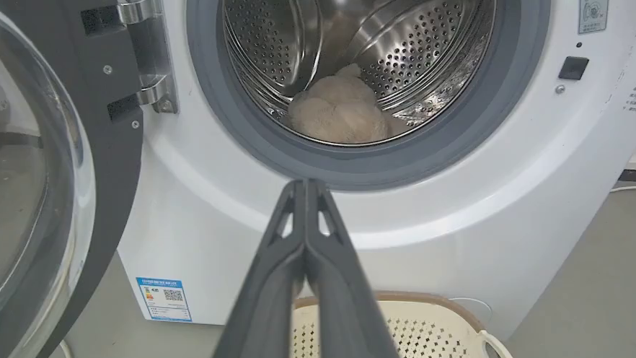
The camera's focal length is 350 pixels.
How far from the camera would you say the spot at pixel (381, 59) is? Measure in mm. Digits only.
708
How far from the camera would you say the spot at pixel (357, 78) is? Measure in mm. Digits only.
684
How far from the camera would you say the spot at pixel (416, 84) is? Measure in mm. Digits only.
718
